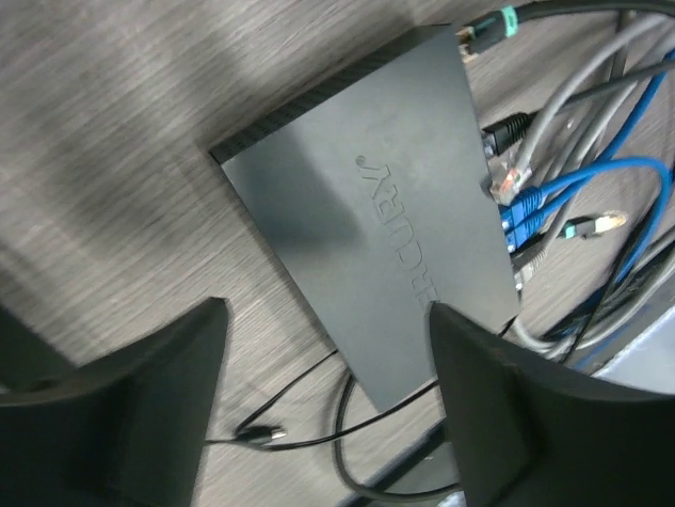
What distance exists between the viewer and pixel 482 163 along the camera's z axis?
0.584 feet

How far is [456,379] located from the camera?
11.3 cm

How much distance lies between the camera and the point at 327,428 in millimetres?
281

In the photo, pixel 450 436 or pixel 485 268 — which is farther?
pixel 485 268

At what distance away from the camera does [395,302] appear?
0.19 metres

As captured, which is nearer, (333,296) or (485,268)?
(333,296)

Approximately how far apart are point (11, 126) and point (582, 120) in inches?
10.65

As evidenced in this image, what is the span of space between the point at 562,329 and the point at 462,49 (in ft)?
0.99

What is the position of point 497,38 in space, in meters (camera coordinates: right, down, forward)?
(0.065, -0.086, 0.168)

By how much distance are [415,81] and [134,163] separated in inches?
4.09

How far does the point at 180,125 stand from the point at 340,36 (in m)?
0.07

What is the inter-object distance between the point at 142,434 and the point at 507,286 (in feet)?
0.62

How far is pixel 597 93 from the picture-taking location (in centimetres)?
20.5

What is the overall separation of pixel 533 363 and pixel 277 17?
0.446 feet

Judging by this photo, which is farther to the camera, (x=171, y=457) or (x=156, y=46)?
(x=156, y=46)

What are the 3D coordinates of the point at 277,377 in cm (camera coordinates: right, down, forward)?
(-3.3, 6.9, 23.4)

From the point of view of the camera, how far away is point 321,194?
0.505ft

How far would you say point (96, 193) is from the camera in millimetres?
146

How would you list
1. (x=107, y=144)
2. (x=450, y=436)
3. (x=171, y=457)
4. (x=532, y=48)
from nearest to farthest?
(x=171, y=457), (x=450, y=436), (x=107, y=144), (x=532, y=48)

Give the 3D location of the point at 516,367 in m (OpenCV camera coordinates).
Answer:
(0.036, 0.023, 0.084)

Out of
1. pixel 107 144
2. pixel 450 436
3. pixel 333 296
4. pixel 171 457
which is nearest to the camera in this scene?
pixel 171 457

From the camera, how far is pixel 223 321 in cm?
14.3

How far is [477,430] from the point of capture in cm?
9.8
